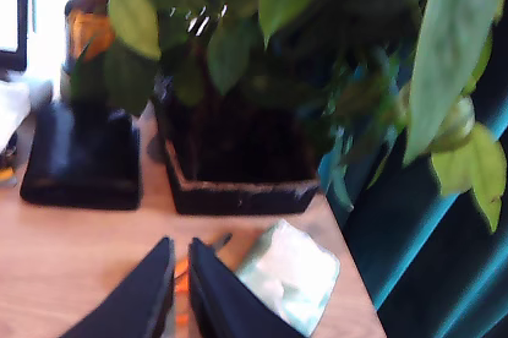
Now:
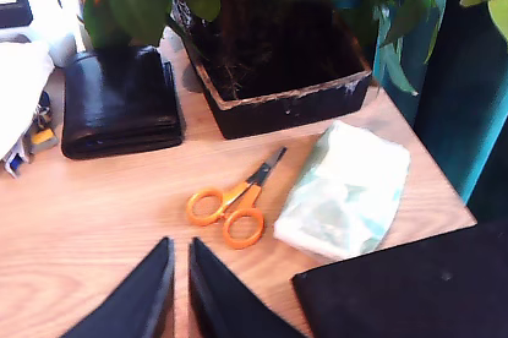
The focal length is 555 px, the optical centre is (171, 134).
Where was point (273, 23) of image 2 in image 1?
[241, 118]
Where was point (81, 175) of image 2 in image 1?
[34, 221]
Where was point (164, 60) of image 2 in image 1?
[134, 127]
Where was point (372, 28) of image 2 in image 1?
[327, 143]
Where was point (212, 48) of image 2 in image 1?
[184, 128]
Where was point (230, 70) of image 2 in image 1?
[195, 151]
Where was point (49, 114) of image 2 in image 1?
[14, 154]
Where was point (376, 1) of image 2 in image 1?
[334, 120]
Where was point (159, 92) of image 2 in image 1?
[124, 156]
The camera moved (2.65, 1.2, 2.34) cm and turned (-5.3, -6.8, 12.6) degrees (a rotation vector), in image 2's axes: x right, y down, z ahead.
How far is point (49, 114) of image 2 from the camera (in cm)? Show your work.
Same point in image 1: (14, 154)
Lens distortion: small
Without the rotation = (14, 154) rotated by (5.3, 6.8, -12.6) degrees = (85, 129)
Shift in x = 85 - 49 = 36 px
Pixels from centre = 85 - 171 = -86 px
Depth = (focal length * move right - pixels from centre * move ahead) / shift = (555 * 2.65 - (-86) * 2.34) / 36 = (1470.75 - (-201.24)) / 36 = 1671.99 / 36 = 46.4 cm
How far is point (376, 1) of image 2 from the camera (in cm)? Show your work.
Same point in image 1: (334, 120)
Lens distortion: small
Without the rotation = (334, 120) rotated by (5.3, 6.8, -12.6) degrees = (397, 22)
Shift in x = 397 - 376 = 21 px
Pixels from centre = 397 - 171 = 226 px
Depth = (focal length * move right - pixels from centre * move ahead) / shift = (555 * 2.65 - 226 * 2.34) / 21 = (1470.75 - 528.84) / 21 = 941.91 / 21 = 44.9 cm
